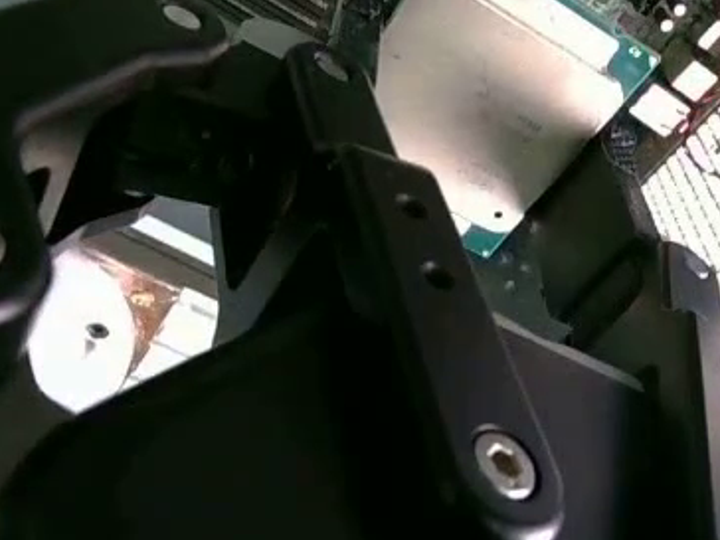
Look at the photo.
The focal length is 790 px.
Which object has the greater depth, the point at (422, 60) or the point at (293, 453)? point at (422, 60)
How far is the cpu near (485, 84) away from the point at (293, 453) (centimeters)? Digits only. 9.2
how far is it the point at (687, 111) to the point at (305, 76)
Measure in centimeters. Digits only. 27.5
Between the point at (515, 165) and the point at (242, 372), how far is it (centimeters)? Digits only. 9.2
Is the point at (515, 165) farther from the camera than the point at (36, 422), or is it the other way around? point at (515, 165)
